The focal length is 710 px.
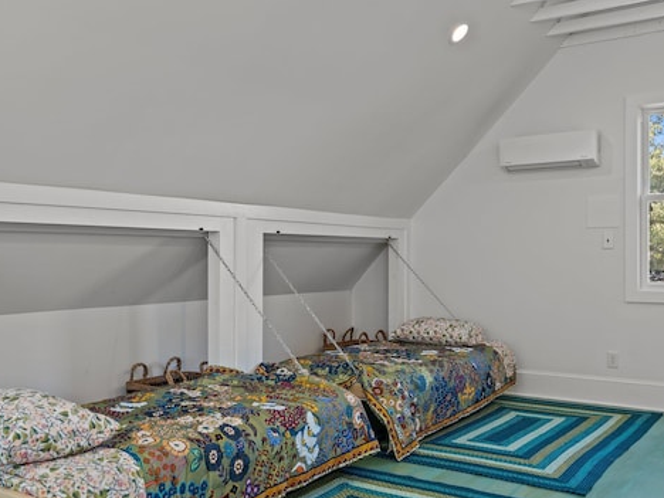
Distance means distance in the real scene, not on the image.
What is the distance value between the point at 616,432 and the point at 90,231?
118 inches

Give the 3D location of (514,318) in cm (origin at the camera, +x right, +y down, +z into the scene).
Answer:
(130, 49, 503)

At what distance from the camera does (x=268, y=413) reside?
2746mm

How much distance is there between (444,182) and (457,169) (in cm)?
13

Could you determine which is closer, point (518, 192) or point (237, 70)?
point (237, 70)

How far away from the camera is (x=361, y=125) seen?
3.93m

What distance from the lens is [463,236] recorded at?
17.2 ft

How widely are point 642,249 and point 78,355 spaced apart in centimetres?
353

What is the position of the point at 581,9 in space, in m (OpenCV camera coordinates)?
(1.46, -1.40, 4.20)

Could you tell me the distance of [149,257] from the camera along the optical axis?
3.62m

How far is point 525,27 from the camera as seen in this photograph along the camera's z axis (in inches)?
170

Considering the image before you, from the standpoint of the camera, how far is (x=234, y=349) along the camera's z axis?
3800 millimetres

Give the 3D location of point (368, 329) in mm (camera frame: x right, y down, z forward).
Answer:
(292, 656, 5716)

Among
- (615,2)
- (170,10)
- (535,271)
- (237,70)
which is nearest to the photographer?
(170,10)

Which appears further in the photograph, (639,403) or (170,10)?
(639,403)

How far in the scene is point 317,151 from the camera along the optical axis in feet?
12.7

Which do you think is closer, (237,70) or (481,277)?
(237,70)

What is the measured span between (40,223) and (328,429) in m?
1.45

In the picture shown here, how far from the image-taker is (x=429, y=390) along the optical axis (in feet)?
12.2

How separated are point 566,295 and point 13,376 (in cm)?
348

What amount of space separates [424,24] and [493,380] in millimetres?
2217

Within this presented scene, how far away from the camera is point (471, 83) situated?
4385mm

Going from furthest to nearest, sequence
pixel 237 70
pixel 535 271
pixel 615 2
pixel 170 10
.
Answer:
pixel 535 271 → pixel 615 2 → pixel 237 70 → pixel 170 10
